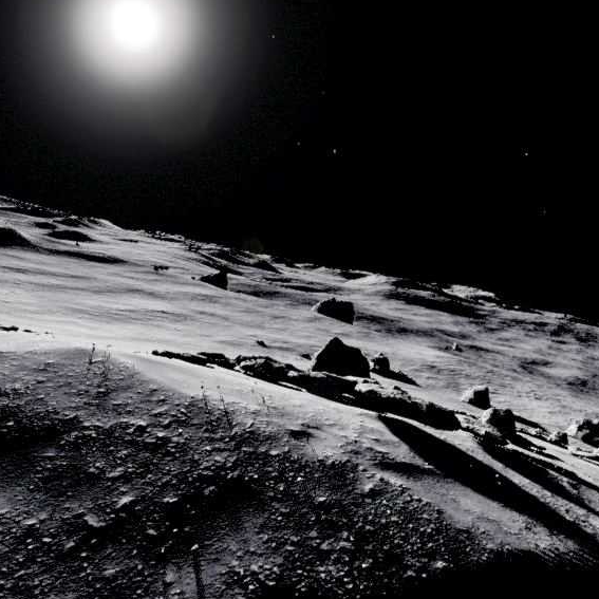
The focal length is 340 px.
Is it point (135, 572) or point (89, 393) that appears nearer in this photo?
point (135, 572)

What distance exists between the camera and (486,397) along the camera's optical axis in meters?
34.3

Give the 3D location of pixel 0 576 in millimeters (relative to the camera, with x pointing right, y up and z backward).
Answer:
(-1996, -1853, -2104)

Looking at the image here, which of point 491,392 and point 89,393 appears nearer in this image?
point 89,393

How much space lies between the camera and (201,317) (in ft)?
190

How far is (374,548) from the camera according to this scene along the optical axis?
2.85 metres

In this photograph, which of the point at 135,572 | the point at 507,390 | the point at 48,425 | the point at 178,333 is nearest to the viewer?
the point at 135,572

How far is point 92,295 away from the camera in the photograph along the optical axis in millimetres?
57937

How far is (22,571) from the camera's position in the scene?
2.16m

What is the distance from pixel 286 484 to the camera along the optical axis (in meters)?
3.33

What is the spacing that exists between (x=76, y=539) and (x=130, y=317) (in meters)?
48.4

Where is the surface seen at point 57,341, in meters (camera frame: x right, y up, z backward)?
(-3.99, -0.72, -5.35)

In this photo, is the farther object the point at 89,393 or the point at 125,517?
the point at 89,393

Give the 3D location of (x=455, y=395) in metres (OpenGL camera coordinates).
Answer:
(17.29, -10.88, -38.22)

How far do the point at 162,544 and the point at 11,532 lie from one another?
1107 millimetres

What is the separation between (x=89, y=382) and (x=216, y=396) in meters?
1.66

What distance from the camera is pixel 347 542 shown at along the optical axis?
2852mm

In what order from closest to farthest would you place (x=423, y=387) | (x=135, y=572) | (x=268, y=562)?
(x=135, y=572) < (x=268, y=562) < (x=423, y=387)

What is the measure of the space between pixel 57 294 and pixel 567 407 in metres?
74.8

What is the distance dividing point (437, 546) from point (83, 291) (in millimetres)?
70642

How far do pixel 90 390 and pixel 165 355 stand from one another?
3.73 meters

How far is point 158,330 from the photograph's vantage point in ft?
136

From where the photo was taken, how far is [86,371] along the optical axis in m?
4.54
